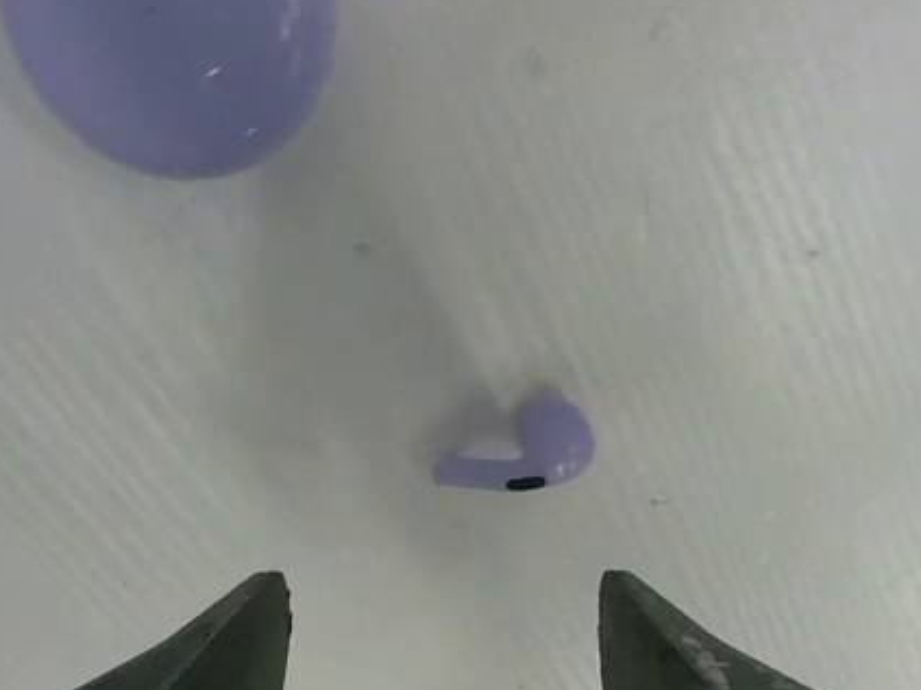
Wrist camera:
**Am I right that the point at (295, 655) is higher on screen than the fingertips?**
No.

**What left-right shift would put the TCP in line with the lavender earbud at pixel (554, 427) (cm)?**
Around 2.3 cm to the right.

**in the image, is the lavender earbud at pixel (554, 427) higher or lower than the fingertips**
The lavender earbud at pixel (554, 427) is higher in the image.

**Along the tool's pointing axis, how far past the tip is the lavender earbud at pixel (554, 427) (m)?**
Roughly 0.037 m ahead of the tips.

